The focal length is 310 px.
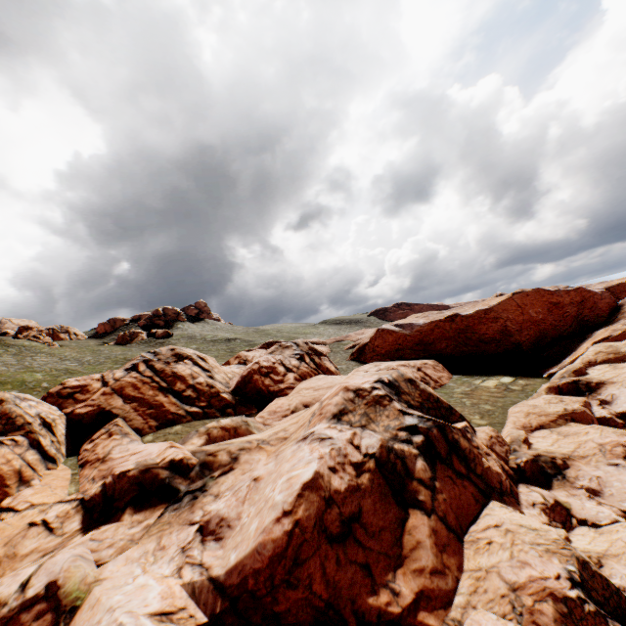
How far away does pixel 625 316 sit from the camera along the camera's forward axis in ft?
145

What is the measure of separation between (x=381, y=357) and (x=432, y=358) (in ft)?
25.1

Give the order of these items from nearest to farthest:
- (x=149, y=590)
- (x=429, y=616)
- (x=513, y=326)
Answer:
(x=429, y=616) < (x=149, y=590) < (x=513, y=326)

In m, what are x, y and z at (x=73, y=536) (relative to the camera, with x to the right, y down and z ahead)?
(-11.30, 10.56, 14.79)

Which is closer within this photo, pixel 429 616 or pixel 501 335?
pixel 429 616

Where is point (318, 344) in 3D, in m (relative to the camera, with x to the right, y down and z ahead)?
(1.09, 6.44, 63.44)

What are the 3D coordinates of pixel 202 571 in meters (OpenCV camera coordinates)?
(-3.77, 8.87, 10.73)

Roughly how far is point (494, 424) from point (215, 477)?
21459mm

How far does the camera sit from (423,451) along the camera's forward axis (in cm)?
1328

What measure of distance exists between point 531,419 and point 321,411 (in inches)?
590

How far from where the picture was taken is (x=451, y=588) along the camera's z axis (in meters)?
9.60

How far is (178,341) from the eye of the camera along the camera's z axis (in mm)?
71250

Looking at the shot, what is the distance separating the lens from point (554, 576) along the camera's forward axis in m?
8.71

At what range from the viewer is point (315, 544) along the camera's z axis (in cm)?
939

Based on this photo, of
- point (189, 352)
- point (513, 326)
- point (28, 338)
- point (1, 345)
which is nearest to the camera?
point (189, 352)

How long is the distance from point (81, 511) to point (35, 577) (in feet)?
17.0

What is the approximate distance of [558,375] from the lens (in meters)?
27.8

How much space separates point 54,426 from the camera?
24438mm

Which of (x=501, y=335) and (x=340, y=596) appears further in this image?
(x=501, y=335)

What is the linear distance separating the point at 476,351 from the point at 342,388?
123ft

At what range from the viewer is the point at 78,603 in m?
11.0

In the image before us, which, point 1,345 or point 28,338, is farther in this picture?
point 28,338

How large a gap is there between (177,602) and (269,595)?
3164 millimetres
